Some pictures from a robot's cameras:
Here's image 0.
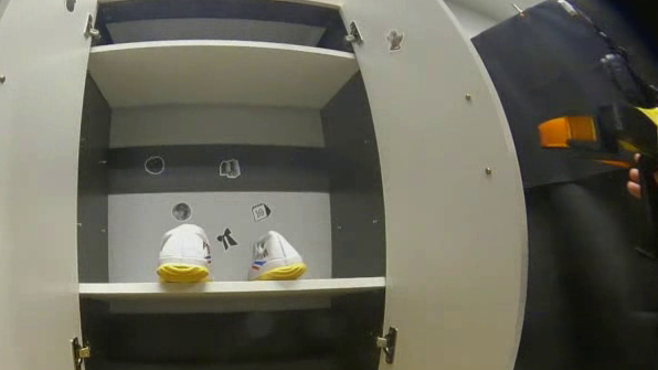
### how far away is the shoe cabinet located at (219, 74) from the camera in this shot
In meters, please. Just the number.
0.658

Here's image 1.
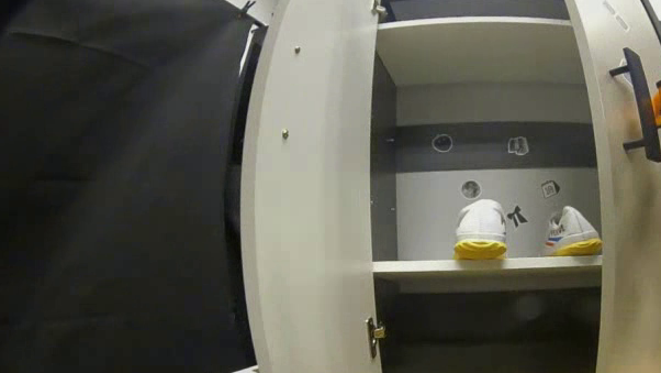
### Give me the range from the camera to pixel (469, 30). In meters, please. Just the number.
0.539

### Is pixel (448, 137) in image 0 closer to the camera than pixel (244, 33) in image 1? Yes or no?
Yes

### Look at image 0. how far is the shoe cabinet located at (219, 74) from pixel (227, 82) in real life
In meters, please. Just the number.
0.036

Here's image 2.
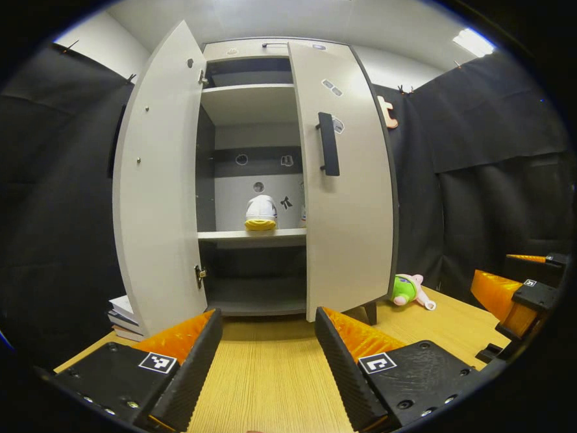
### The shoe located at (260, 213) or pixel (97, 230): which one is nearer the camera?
shoe located at (260, 213)

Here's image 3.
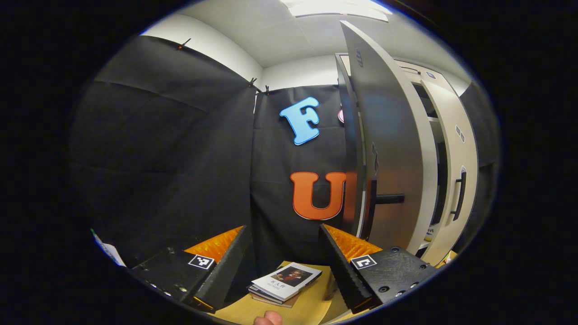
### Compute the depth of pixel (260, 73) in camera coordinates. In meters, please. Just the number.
1.765

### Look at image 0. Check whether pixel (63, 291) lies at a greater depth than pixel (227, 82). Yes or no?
No

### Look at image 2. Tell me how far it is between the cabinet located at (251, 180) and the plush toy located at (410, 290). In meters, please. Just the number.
0.723

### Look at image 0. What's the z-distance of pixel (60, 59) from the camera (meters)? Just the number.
0.342

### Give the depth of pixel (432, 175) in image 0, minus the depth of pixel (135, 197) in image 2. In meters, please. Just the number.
0.236

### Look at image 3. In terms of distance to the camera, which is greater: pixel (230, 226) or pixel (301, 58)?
pixel (301, 58)

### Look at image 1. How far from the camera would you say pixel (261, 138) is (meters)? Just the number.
0.264

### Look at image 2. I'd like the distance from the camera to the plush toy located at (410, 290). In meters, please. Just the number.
0.574

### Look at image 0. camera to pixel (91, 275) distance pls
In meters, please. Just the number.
0.476

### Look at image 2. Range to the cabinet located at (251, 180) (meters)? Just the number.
0.745

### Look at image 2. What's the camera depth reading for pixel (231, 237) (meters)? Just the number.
0.459

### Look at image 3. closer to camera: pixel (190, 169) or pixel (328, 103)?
pixel (190, 169)

